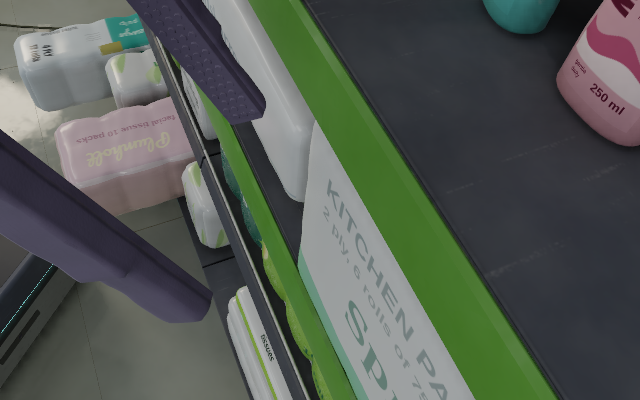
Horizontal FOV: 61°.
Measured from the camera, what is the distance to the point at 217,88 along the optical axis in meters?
0.222

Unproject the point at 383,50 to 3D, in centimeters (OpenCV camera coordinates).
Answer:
(3.8, -8.9, 32.7)

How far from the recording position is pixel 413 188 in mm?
272

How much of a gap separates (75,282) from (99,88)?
1.868 ft

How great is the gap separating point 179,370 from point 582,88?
1.289 meters

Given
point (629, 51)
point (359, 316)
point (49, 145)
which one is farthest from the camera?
point (49, 145)

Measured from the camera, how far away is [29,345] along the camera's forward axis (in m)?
1.348

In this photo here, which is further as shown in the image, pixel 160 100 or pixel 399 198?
pixel 160 100

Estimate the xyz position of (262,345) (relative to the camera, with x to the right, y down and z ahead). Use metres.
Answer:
(-0.110, 0.279, 1.050)

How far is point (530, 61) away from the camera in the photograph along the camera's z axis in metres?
0.332

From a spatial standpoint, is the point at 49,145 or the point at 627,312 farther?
the point at 49,145

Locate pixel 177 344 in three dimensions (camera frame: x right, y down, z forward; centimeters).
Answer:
(-36.9, 37.4, 141.9)

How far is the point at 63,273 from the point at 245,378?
1.774 feet

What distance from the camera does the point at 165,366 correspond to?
1.385 metres

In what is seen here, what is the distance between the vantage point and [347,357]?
1.605 ft

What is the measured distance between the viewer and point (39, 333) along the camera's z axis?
140.5 centimetres

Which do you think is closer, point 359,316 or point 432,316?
point 432,316

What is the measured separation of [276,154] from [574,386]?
1.159ft

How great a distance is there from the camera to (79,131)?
1377mm

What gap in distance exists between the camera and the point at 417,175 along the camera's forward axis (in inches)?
10.92

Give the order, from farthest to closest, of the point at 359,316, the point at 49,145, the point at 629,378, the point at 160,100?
the point at 49,145
the point at 160,100
the point at 359,316
the point at 629,378

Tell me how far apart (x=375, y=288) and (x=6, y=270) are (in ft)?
3.706

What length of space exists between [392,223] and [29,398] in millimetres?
1349
